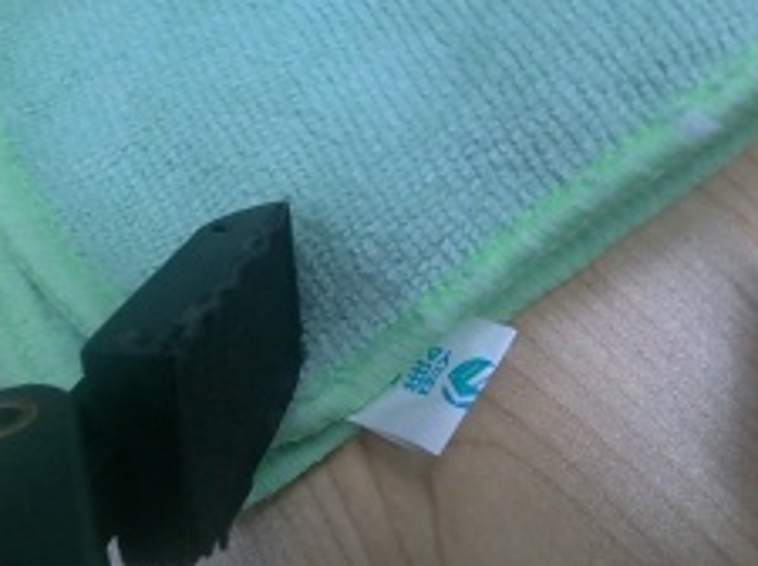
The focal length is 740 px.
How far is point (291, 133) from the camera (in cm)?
9.6
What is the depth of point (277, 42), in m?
0.101
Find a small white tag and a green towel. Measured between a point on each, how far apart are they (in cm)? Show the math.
Small white tag: pixel (416, 416), depth ≈ 9.6 cm
Green towel: pixel (446, 21), depth ≈ 9.7 cm
Difference across the image ≈ 5.2 cm
Depth difference = 9.7 − 9.6 = 0.1 cm
Distance = √(difference across the image² + depth difference²) = √(5.2² + 0.1²) = 5.2 cm
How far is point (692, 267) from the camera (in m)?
0.113
